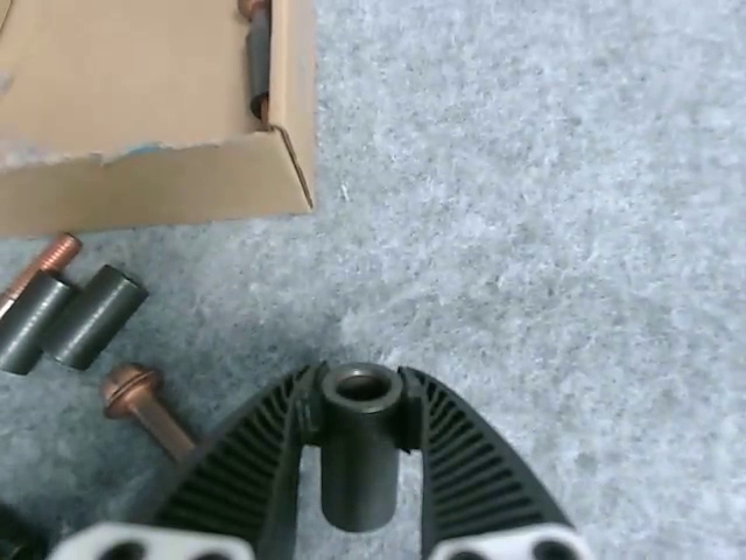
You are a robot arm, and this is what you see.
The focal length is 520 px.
How wide is the dark metal sleeve at <112, 296>, for grasping purposes (cm)? A rough figure will do. Just the number. 2
Guess how far the dark metal sleeve at <112, 296> is from the lens. Give it in cm. A rough figure will do. Just the number. 18
Report the point-to-point distance between the copper bolt at <131, 385> and the dark metal sleeve at <112, 296>. Give it in cm. A rough figure will do. Just the number. 3
